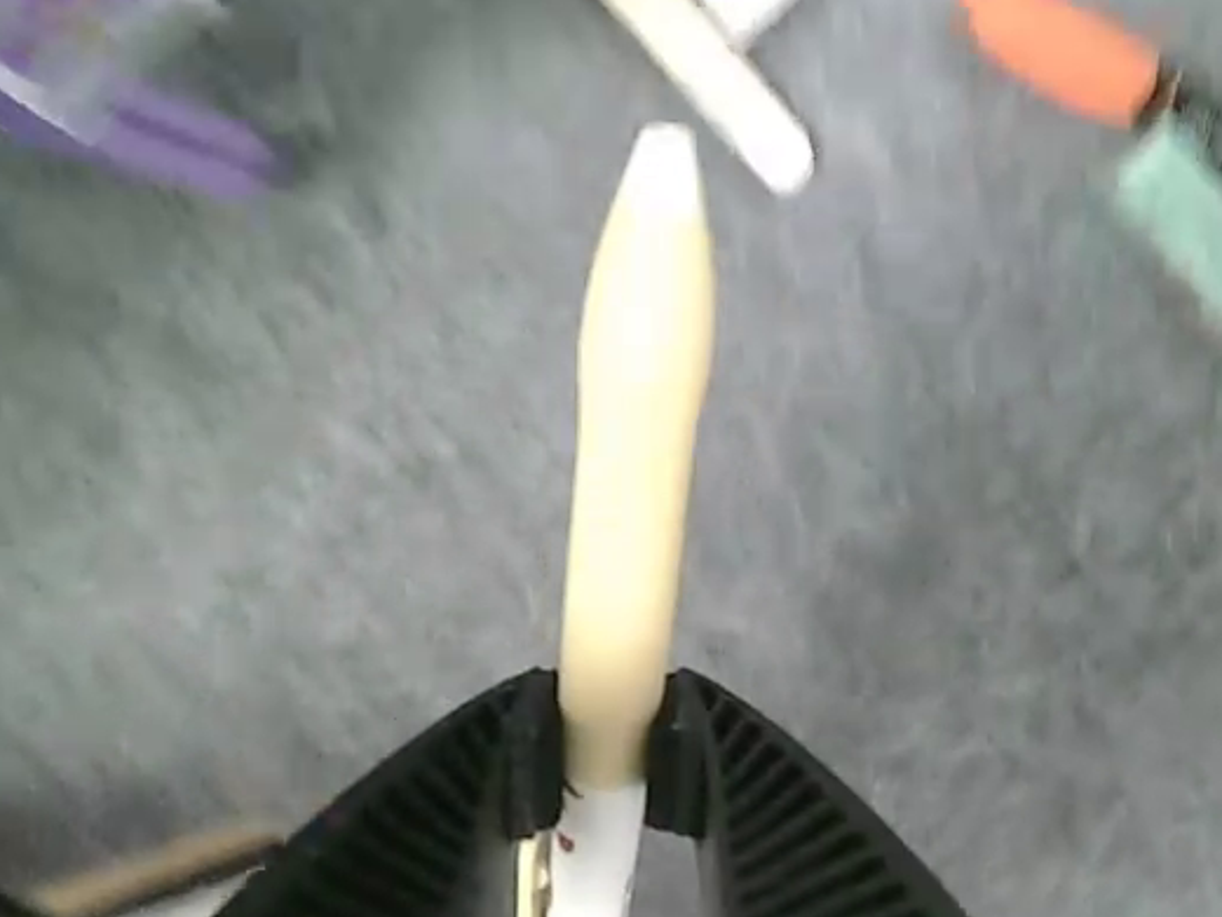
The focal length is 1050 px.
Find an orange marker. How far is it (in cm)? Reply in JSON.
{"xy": [1084, 62], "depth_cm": 21.6}
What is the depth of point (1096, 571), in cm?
26.0
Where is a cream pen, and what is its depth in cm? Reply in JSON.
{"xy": [650, 287], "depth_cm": 10.0}
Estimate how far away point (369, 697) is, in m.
0.248
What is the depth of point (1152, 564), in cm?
26.1
